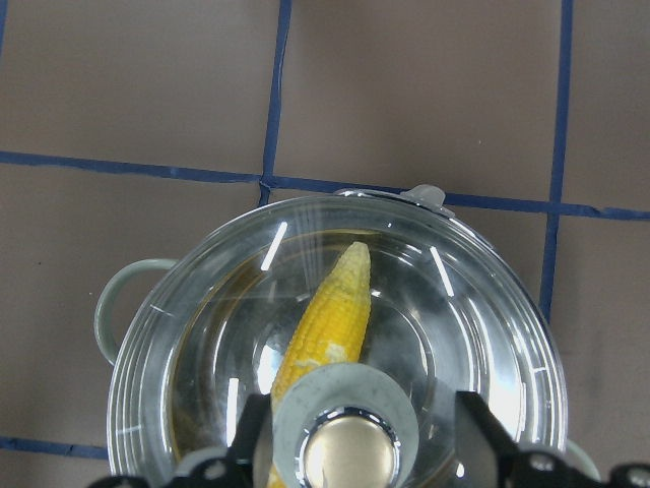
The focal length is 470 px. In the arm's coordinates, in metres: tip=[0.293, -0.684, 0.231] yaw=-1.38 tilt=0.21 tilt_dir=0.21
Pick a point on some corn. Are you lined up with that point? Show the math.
Corn: pixel (328, 336)
Going straight down, the gripper lands at: (354, 381)
Gap right in the picture ~ -0.012 m
Gap up in the picture ~ 0.015 m
Picture right, in the arm's axes = (cos(yaw), sin(yaw)) = (cos(-1.38), sin(-1.38)) = (0.190, -0.982)
Picture up, in the arm's axes = (-sin(yaw), cos(yaw)) = (0.982, 0.190)
Move = gap right * picture right + gap up * picture up = -0.012 * (0.190, -0.982) + 0.015 * (0.982, 0.190) = (0.012, 0.015) m
New position = tip + move = (0.293, -0.684) + (0.012, 0.015) = (0.305, -0.669) m
Length of the move = sqrt(0.012**2 + 0.015**2) = 0.019 m
Lined up (within 0.02 m)? 0.019 < 0.02, so yes
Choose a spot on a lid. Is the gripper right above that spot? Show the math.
Lid: pixel (454, 324)
Going straight down, the gripper lands at: (354, 381)
Gap right in the picture ~ 0.078 m
Gap up in the picture ~ 0.017 m
Picture right, in the arm's axes = (cos(yaw), sin(yaw)) = (cos(-1.38), sin(-1.38)) = (0.190, -0.982)
Picture up, in the arm's axes = (-sin(yaw), cos(yaw)) = (0.982, 0.190)
Move = gap right * picture right + gap up * picture up = 0.078 * (0.190, -0.982) + 0.017 * (0.982, 0.190) = (0.032, -0.073) m
New position = tip + move = (0.293, -0.684) + (0.032, -0.073) = (0.325, -0.757) m
Length of the move = sqrt(0.032**2 + (-0.073)**2) = 0.080 m
Lined up (within 0.02 m)? 0.080 >= 0.02, so no
